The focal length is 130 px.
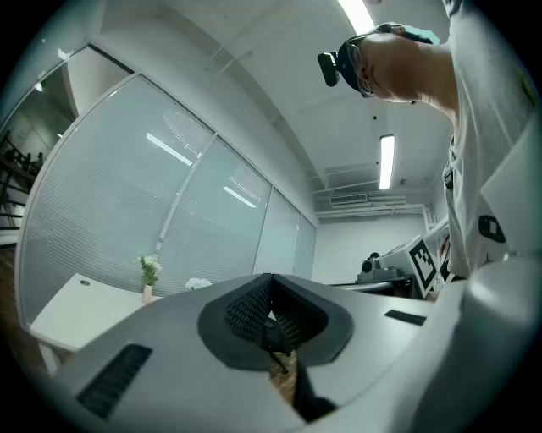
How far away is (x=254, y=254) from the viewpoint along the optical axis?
155.9cm

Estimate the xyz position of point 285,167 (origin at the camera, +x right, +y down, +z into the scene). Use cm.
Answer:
(28.9, -92.0, 236.9)

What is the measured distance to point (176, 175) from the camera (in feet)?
2.98

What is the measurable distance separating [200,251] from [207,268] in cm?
17.7

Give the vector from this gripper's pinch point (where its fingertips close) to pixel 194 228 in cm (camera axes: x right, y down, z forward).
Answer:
(-67.9, 6.6, 91.0)

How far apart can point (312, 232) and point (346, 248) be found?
104.0 cm

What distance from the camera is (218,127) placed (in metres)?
1.22

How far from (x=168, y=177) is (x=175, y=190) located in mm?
129

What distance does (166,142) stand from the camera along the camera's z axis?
812 millimetres

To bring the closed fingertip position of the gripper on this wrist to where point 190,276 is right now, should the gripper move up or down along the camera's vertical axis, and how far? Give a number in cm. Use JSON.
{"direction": "down", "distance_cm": 48.1}

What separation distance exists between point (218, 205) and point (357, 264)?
3.35 meters

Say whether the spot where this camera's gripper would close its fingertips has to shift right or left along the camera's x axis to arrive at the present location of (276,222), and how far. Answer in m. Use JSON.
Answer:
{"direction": "right", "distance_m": 0.081}

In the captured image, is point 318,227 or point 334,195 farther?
point 318,227

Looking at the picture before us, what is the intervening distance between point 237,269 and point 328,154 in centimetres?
270.6

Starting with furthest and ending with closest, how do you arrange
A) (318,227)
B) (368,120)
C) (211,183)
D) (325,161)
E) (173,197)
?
(318,227), (325,161), (368,120), (211,183), (173,197)

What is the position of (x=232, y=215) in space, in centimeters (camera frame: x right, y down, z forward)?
(-41.9, 0.0, 136.0)

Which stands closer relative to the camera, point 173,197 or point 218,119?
point 173,197

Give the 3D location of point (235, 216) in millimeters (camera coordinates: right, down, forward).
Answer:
(-398, 9, 1386)

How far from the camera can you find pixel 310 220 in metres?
3.18

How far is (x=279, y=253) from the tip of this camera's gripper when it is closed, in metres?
1.96

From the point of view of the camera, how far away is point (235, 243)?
1.35 m

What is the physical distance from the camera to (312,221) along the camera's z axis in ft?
10.82

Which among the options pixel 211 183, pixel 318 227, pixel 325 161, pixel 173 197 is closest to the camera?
pixel 173 197

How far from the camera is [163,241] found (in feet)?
2.64

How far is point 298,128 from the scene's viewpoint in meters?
2.02

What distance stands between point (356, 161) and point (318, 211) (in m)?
1.78

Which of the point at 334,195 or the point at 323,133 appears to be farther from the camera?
the point at 334,195
